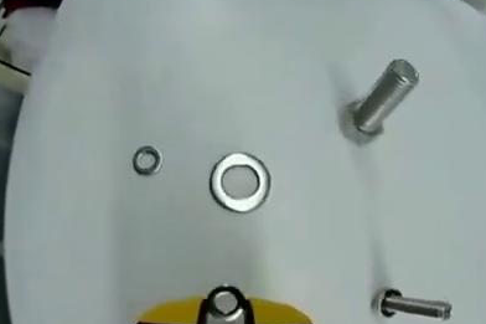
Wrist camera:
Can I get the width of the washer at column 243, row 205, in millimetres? 34 mm.
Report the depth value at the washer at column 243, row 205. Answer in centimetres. 15.0 cm.
